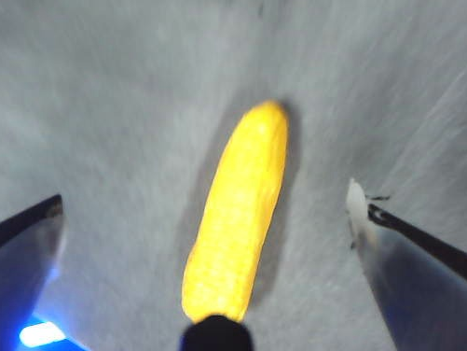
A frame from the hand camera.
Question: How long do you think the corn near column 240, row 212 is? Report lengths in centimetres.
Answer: 12.9 centimetres

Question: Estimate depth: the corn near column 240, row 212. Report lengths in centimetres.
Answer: 23.9 centimetres

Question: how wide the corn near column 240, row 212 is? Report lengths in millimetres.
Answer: 40 millimetres

